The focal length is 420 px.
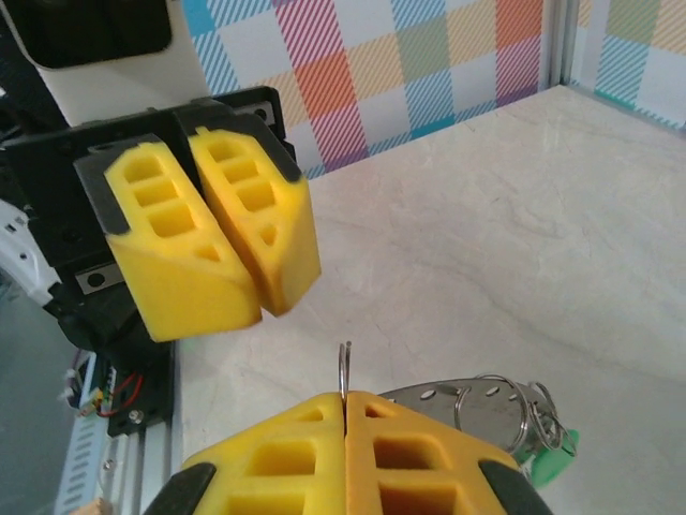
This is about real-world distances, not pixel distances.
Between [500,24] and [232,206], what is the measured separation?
769 millimetres

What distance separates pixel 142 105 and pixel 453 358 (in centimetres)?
35.2

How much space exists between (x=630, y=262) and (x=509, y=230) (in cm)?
13.0

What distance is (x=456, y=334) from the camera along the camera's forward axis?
429 mm

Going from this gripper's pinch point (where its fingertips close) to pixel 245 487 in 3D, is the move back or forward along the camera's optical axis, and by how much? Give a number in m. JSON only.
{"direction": "back", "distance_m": 0.034}

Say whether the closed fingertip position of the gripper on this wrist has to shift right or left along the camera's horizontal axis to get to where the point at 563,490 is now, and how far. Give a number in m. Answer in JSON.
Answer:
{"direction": "right", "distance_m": 0.166}

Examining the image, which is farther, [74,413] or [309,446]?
[74,413]

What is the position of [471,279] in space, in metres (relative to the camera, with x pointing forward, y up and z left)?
(0.475, -0.023, -0.150)

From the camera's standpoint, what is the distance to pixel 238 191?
0.117 m

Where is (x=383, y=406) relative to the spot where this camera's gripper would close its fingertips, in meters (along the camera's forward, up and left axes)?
(-0.011, 0.006, -0.007)

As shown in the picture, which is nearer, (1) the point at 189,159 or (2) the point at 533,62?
(1) the point at 189,159

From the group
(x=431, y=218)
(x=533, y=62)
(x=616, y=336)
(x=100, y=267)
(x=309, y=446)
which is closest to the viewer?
(x=309, y=446)

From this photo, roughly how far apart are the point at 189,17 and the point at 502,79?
544 millimetres

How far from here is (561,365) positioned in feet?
1.240

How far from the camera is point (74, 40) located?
0.122m

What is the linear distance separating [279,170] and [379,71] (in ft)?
2.119

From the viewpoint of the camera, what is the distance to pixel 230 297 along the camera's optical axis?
0.099 metres

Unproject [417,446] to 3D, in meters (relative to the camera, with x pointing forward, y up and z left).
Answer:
(0.071, -0.032, -0.013)

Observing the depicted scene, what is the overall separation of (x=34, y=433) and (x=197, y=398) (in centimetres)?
20.3

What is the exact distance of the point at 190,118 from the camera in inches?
5.54

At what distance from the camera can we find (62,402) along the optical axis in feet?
1.633

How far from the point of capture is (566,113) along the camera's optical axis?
66.9 centimetres

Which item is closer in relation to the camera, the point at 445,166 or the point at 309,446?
the point at 309,446

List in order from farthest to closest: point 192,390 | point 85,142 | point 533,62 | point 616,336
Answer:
point 533,62 → point 192,390 → point 616,336 → point 85,142

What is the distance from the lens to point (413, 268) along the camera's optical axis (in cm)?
51.0

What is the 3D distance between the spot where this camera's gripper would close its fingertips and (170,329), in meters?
0.051

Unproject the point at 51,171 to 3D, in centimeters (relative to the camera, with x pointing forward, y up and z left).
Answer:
(13.2, 2.8, 9.1)
